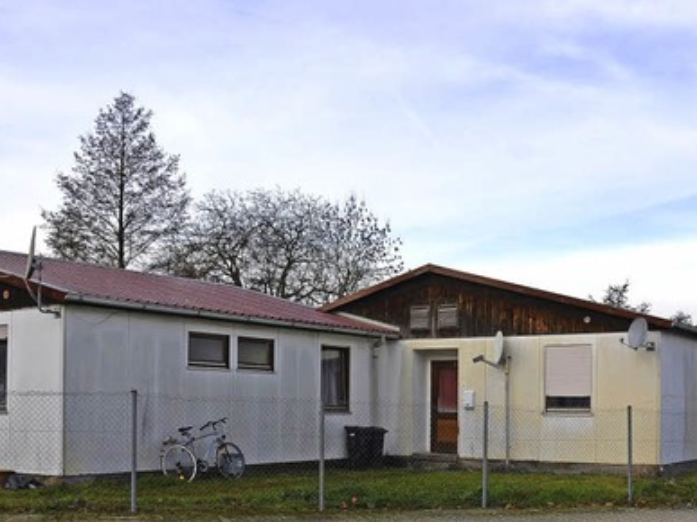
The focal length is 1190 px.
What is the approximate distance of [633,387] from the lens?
817 inches

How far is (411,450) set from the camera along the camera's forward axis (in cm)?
2337

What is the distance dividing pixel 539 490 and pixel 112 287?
7.49 metres

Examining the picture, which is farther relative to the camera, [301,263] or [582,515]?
[301,263]

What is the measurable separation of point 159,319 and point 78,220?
72.0 ft

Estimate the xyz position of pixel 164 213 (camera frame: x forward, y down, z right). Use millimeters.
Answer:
(40451, -1611, -6200)

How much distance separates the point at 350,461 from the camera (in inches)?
871

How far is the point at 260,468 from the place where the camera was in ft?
66.4

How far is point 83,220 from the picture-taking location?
39700mm

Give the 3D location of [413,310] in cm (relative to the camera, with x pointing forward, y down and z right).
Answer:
(2353, 98, 128)

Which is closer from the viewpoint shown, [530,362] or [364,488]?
[364,488]

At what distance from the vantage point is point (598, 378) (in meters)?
21.1

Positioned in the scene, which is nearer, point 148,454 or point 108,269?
point 148,454

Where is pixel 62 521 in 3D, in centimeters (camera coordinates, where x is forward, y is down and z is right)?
(1346, 292, -321)

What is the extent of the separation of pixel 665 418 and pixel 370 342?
5936 millimetres

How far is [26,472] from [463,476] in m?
7.28

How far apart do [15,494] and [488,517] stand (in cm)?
641

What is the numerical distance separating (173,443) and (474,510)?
553cm

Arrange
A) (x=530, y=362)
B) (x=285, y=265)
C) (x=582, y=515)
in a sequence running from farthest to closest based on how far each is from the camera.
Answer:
(x=285, y=265) > (x=530, y=362) > (x=582, y=515)

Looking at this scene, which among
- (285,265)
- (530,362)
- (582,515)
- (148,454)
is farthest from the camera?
(285,265)

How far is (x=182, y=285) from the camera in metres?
22.9

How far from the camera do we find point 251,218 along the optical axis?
151 ft

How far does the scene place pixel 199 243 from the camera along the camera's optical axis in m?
43.2
